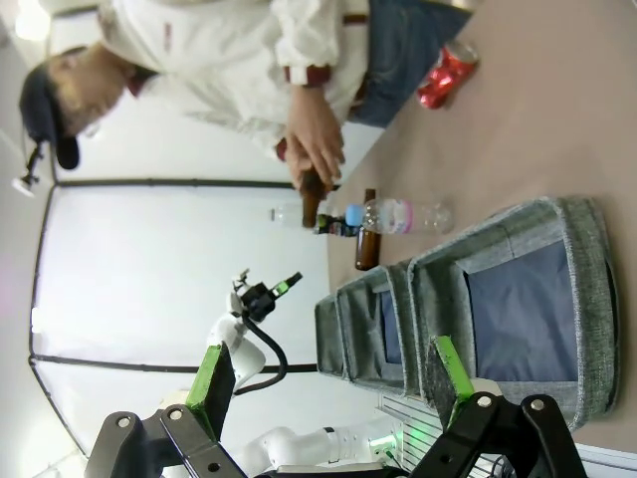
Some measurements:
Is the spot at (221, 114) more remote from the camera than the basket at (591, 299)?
Yes
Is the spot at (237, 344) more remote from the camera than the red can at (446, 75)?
Yes
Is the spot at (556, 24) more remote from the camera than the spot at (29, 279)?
No
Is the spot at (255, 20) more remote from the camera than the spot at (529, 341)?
Yes
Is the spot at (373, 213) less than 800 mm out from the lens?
Yes
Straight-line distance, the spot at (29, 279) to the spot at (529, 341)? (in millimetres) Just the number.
2047
